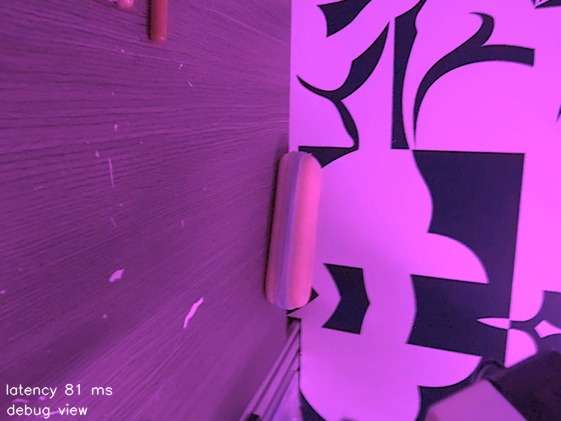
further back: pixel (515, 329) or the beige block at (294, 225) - pixel (515, 329)
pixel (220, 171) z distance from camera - 400 mm
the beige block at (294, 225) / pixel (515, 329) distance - 338 mm
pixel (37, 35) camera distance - 193 mm
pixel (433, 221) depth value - 640 mm
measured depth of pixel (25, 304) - 198 mm
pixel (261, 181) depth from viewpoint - 511 mm
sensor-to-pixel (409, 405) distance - 696 mm
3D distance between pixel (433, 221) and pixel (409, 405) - 262 mm
